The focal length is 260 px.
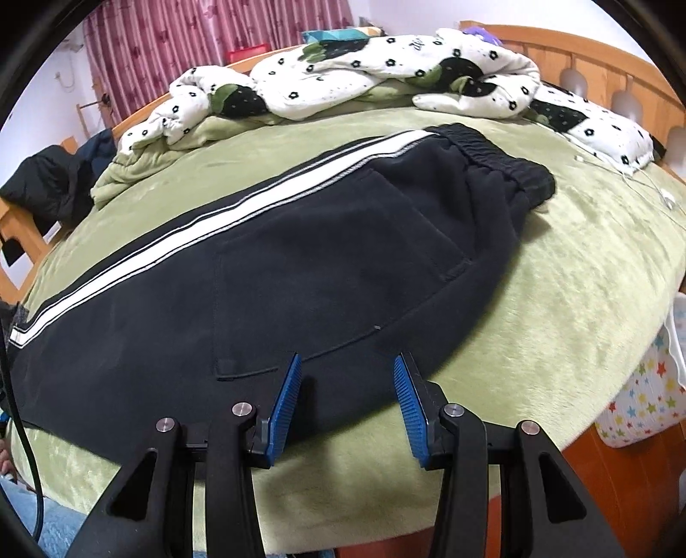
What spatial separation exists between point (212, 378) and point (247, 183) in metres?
0.301

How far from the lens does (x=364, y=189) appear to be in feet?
0.724

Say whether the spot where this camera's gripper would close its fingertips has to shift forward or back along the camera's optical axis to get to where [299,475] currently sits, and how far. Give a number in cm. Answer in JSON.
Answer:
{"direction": "back", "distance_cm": 2.1}

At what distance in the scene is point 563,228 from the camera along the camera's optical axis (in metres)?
0.184

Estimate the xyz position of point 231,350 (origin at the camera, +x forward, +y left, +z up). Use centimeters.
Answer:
(15.3, 7.3, -3.6)

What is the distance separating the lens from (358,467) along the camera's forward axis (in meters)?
0.109

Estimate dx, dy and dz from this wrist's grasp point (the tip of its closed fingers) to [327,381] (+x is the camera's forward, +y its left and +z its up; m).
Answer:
(0.005, 0.012, -0.011)

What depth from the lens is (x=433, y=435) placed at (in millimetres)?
68

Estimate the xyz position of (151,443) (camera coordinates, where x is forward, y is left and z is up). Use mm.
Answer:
(52, 58, -44)

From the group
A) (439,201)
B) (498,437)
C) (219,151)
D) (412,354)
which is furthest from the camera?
(219,151)

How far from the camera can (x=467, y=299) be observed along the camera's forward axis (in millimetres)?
145

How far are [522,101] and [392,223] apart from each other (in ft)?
1.989

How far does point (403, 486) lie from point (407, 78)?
0.768 meters

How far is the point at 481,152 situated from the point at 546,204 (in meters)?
0.099

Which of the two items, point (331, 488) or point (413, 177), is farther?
point (413, 177)

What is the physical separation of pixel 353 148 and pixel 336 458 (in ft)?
0.914

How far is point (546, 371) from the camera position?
116 mm

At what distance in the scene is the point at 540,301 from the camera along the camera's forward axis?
0.143 metres

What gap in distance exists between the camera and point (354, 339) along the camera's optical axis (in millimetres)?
147

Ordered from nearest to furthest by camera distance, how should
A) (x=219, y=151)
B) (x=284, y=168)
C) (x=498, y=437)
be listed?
(x=498, y=437)
(x=284, y=168)
(x=219, y=151)

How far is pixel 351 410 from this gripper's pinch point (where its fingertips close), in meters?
0.024

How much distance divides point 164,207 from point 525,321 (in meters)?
0.524

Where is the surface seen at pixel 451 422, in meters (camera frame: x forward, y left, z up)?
(0.071, -0.032, -0.040)

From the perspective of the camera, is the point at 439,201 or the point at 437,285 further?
the point at 439,201

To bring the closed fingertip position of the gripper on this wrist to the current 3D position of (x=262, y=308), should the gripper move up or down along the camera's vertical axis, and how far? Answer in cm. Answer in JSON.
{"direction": "up", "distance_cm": 2.5}

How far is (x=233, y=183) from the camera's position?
1.168ft
